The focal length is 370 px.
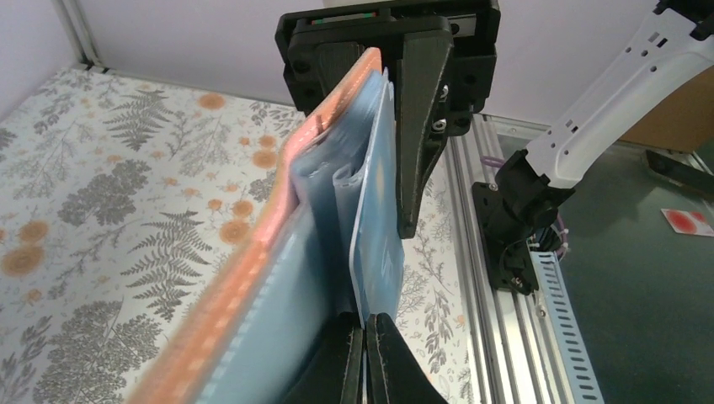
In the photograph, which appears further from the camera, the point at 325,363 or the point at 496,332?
the point at 496,332

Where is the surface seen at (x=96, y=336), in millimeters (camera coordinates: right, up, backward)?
(-282, -146, -388)

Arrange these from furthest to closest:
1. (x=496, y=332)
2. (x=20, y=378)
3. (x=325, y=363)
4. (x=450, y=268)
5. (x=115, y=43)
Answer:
(x=115, y=43), (x=450, y=268), (x=496, y=332), (x=20, y=378), (x=325, y=363)

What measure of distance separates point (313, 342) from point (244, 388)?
2.4 centimetres

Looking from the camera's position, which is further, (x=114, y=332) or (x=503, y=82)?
(x=503, y=82)

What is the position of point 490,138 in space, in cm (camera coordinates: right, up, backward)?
(26.6, 12.6, -73.4)

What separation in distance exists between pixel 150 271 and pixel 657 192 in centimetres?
89.4

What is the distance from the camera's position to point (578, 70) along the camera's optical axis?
2.295ft

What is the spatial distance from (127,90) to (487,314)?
0.694 metres

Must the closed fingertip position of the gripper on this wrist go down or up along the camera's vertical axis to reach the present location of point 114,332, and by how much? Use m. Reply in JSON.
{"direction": "down", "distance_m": 0.109}

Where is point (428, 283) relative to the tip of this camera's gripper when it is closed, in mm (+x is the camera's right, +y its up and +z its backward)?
(95, -79, -407)

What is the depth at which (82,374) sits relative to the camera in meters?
0.364

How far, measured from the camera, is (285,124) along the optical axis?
655 millimetres

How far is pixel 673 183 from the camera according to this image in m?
0.736

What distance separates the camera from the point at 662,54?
1.117ft

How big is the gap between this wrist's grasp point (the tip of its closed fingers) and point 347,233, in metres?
0.028

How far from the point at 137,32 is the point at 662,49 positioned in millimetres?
790

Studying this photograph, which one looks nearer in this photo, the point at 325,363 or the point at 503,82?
the point at 325,363

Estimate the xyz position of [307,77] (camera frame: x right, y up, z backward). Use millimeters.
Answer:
(-25, 60, -176)

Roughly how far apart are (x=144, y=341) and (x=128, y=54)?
578 mm

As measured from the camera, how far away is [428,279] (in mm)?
505

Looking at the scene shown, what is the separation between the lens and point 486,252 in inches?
21.45

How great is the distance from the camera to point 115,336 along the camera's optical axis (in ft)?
1.283

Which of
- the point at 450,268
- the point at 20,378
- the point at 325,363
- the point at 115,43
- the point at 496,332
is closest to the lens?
the point at 325,363

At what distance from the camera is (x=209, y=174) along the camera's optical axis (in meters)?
0.553

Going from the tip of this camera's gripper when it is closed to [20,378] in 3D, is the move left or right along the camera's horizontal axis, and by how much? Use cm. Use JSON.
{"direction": "left", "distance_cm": 33.2}
